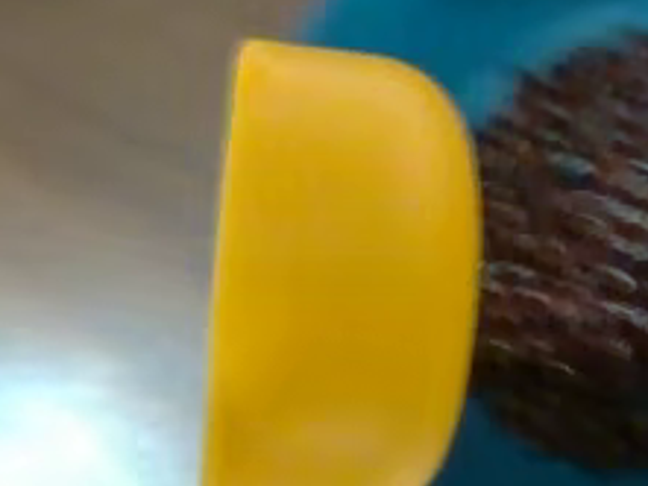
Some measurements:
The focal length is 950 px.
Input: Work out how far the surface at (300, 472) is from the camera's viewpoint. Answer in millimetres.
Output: 99
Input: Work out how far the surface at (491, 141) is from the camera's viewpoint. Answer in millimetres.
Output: 282
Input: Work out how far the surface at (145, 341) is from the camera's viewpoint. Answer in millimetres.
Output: 399
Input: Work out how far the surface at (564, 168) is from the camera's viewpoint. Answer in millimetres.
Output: 269
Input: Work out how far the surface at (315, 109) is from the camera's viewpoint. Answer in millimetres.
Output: 103
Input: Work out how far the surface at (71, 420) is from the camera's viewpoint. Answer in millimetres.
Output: 415
